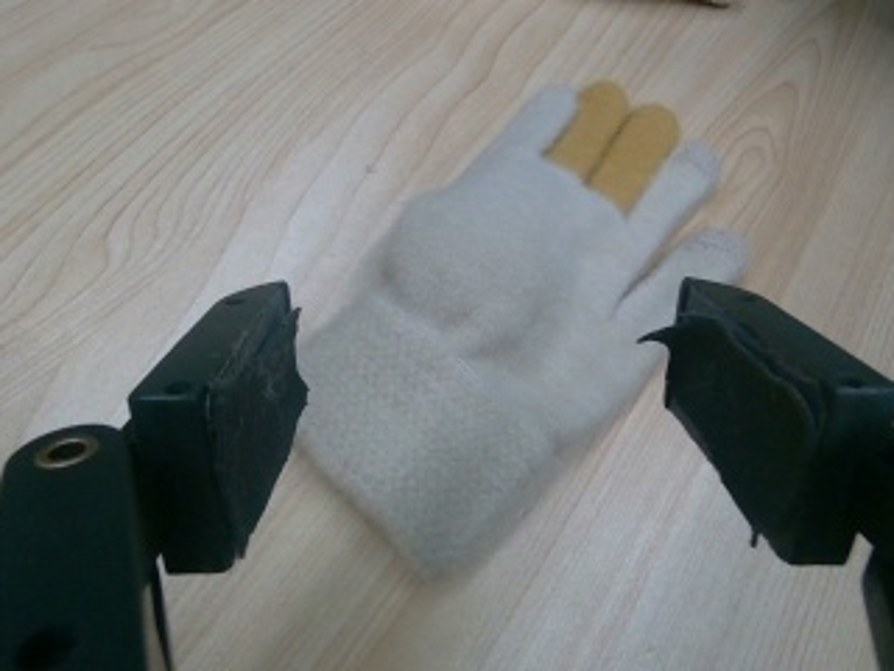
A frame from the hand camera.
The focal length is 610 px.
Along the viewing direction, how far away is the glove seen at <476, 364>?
0.180 meters
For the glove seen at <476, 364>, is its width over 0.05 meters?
yes
